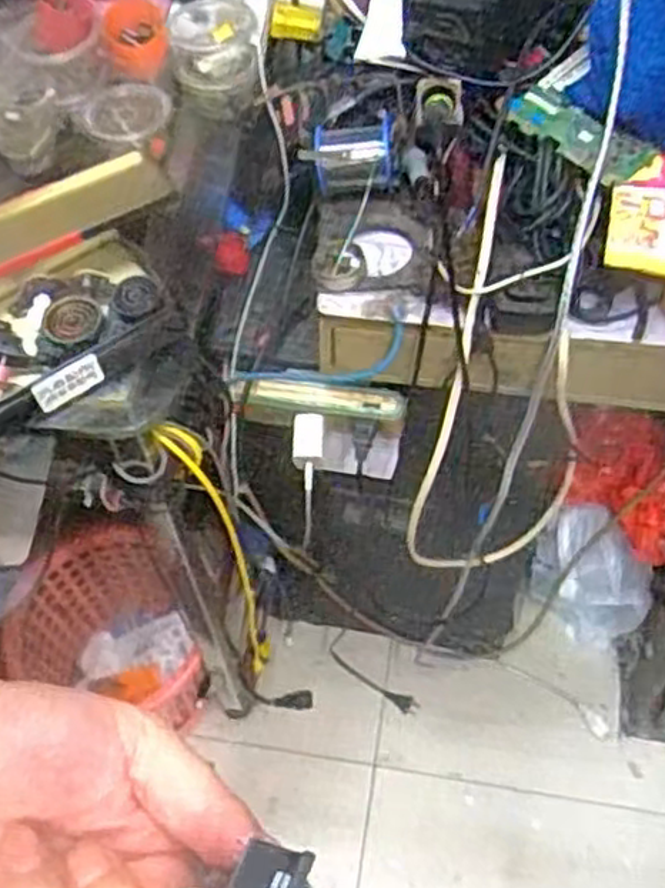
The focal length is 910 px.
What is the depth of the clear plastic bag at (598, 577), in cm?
129.5
